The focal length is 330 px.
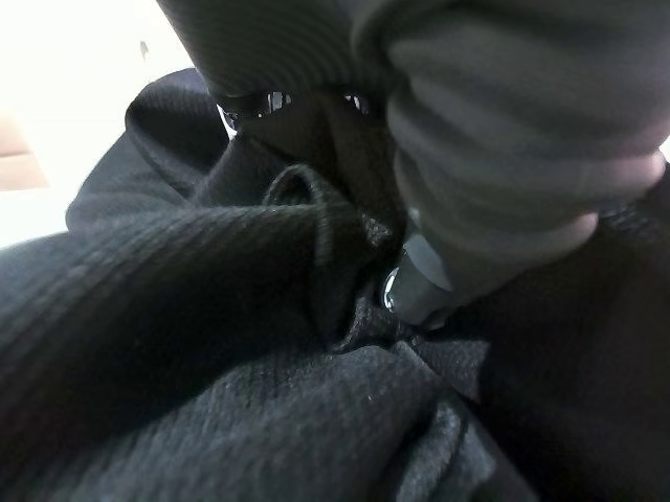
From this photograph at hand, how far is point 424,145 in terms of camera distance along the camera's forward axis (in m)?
0.056

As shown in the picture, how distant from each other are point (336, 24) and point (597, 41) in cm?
4.0

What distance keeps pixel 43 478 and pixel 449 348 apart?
0.257 ft

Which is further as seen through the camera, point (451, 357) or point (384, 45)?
point (451, 357)

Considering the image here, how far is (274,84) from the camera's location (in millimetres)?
72

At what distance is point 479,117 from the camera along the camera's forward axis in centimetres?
4.8

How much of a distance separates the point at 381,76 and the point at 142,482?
8.0cm

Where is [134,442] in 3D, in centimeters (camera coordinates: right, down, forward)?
(-3.5, 2.8, 5.4)

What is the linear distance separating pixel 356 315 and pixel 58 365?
0.055 meters

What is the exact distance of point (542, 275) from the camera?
83mm

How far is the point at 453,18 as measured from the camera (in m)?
0.044

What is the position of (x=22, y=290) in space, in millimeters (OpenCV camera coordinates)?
(-48, 3, 48)

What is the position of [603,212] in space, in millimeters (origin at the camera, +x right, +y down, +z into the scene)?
(65, -15, 83)

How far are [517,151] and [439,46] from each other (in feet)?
0.061

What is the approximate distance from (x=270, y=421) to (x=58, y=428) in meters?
0.032

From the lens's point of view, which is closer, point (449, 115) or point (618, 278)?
point (449, 115)

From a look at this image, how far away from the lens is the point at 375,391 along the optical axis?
6.1 centimetres

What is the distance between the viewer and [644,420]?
0.249 feet

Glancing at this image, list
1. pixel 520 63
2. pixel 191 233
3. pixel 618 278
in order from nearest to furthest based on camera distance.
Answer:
1. pixel 520 63
2. pixel 191 233
3. pixel 618 278

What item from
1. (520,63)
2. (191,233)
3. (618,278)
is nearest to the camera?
(520,63)

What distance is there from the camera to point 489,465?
0.059 metres

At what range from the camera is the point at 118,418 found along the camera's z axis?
0.181ft
